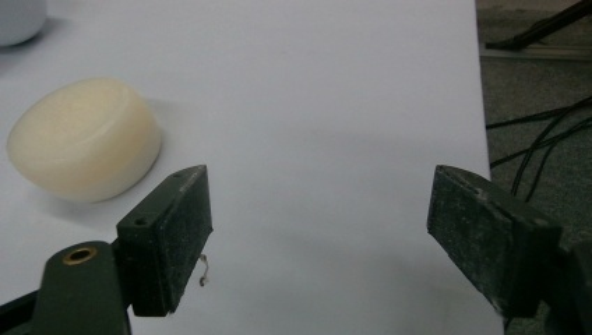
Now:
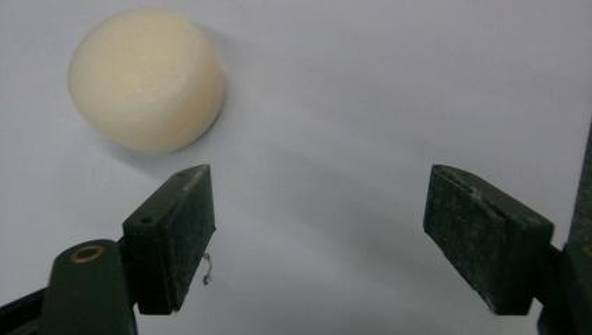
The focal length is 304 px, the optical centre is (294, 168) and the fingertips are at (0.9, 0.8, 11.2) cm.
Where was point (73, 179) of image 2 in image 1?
[6, 243]
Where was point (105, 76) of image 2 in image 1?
[41, 130]
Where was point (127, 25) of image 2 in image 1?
[69, 92]
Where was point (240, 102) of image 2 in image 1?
[177, 148]
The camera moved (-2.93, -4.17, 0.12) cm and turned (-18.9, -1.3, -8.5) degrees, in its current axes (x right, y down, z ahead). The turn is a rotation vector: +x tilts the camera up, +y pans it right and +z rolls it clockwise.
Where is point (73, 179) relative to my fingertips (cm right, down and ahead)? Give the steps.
Match in image 1: (6, 243)
Lens distortion: small
Corrected for the turn = (6, 243) rotated by (18.9, 1.3, 8.5) degrees = (19, 99)
Disparity in y = 99 - 179 = -80 px
Pixels from centre = 99 - 168 = -69 px
Depth = (focal length × move down - pixels from centre × move ahead) / disparity = (304 × (-4.17) - (-69) × 0.12) / (-80) = (-1267.68 - (-8.28)) / (-80) = -1259.4 / (-80) = 15.7 cm
Right of the camera = (x - centre x) × depth / focal length = (73 - 294) × 15.7 / 304 = -11.4 cm
Down from the camera = (y - centre y) × depth / focal length = (179 - 168) × 15.7 / 304 = 0.6 cm
From the fingertips = (right, down, depth) - fingertips = (-11.4, 0.6, 15.7) - (0.9, 0.8, 11.2) = (-12.3, -0.2, 4.5) cm
Between the fingers? no
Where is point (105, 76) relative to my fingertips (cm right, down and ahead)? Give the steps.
Match in image 1: (41, 130)
Lens distortion: small
Corrected for the turn = (41, 130) rotated by (18.9, 1.3, 8.5) degrees = (39, -21)
Disparity in y = -21 - 76 = -97 px
Pixels from centre = -21 - 168 = -189 px
Depth = (focal length × move down - pixels from centre × move ahead) / disparity = (304 × (-4.17) - (-189) × 0.12) / (-97) = (-1267.68 - (-22.68)) / (-97) = -1245 / (-97) = 12.8 cm
Right of the camera = (x - centre x) × depth / focal length = (105 - 294) × 12.8 / 304 = -8.0 cm
Down from the camera = (y - centre y) × depth / focal length = (76 - 168) × 12.8 / 304 = -3.9 cm
From the fingertips = (right, down, depth) - fingertips = (-8.0, -3.9, 12.8) - (0.9, 0.8, 11.2) = (-8.9, -4.7, 1.6) cm
Between the fingers? no
